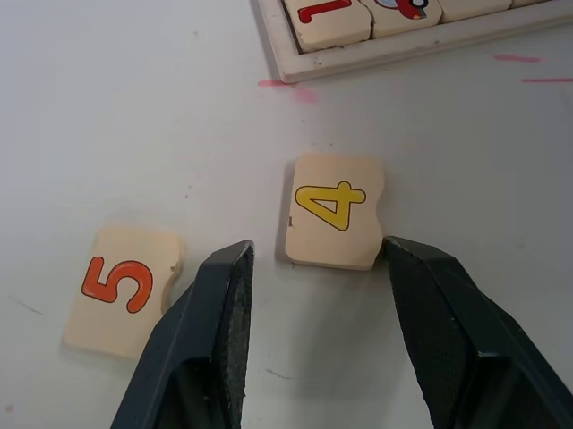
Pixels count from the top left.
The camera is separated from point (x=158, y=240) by 0.11 metres.
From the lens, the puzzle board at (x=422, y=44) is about 0.13 metres away.
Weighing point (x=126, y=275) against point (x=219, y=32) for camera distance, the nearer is point (x=126, y=275).
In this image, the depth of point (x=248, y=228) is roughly 0.11 metres.
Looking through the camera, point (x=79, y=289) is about 0.10 metres away.
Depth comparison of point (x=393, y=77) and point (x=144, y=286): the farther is point (x=393, y=77).
